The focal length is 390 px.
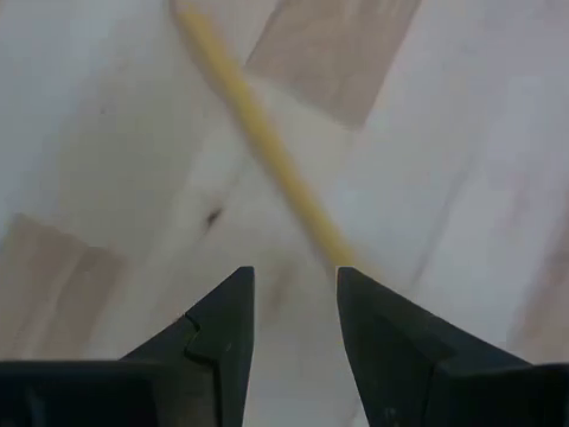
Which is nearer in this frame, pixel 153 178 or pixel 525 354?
pixel 153 178

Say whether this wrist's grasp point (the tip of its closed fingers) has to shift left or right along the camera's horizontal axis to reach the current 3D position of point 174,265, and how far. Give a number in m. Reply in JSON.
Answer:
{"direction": "left", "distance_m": 0.040}

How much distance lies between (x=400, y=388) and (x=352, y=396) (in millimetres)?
75

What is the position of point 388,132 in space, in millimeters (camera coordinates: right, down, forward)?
(37, -29, 140)

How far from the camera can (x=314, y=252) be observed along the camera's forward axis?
0.13 m

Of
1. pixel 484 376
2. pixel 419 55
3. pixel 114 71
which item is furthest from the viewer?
pixel 419 55

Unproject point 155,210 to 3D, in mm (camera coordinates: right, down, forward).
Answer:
(-42, -1, 123)

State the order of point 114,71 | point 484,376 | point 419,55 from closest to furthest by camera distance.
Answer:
point 484,376
point 114,71
point 419,55

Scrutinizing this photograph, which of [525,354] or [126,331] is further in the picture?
[525,354]

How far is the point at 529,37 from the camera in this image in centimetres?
15.2

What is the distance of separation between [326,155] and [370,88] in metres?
0.03

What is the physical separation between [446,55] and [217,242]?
0.11 metres

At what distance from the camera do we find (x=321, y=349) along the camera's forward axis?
0.443ft

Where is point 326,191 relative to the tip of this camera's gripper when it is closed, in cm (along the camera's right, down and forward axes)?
(1.1, -2.7, 2.6)

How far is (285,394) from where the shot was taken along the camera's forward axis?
13.2cm

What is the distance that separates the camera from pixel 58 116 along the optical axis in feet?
0.38

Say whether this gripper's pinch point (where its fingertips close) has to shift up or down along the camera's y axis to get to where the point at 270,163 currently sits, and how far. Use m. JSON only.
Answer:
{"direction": "up", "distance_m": 0.036}

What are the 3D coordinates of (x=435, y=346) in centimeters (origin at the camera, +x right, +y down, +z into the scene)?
(2.5, 2.2, 6.4)

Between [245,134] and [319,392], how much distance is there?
0.09 m

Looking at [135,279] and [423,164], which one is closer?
[135,279]

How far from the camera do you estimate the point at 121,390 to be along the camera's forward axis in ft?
0.11

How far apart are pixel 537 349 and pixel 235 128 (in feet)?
0.47

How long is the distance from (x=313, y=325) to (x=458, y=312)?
0.06 meters

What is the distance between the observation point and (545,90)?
154mm

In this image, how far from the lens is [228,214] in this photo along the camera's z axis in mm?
128

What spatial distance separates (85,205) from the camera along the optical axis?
0.390ft

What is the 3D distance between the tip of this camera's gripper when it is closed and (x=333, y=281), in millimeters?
30
